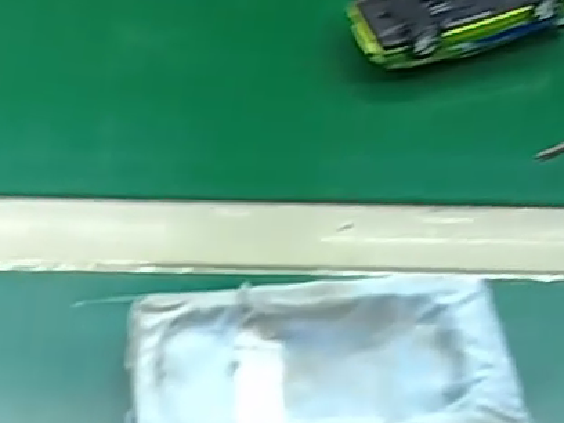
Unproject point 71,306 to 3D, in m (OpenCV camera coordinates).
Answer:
(-0.102, 0.046, 0.400)

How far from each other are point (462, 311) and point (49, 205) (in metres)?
0.220

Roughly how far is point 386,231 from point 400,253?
15mm

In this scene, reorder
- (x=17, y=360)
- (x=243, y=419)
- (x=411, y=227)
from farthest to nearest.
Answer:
1. (x=411, y=227)
2. (x=17, y=360)
3. (x=243, y=419)

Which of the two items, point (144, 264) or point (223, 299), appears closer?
point (223, 299)

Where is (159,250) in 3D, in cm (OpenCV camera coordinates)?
(-6.2, 2.0, 42.3)

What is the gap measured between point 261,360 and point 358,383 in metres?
0.043

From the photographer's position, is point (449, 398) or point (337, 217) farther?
point (337, 217)

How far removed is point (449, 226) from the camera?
0.438 meters

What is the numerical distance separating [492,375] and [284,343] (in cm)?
8.8

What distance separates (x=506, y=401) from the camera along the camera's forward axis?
348 millimetres

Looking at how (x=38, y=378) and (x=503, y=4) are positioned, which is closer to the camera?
(x=38, y=378)

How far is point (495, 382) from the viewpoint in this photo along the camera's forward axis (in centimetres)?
35.1

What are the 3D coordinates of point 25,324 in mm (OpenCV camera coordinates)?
(-122, 54, 394)

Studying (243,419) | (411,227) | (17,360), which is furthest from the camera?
(411,227)

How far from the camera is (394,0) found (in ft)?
1.582

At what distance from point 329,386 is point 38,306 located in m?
0.145

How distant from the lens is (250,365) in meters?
0.362

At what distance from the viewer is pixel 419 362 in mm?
367

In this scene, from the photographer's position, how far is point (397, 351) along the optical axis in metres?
0.371

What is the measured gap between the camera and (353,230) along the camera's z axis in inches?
17.17

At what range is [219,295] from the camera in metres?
0.370

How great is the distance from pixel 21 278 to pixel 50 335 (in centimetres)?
3.5
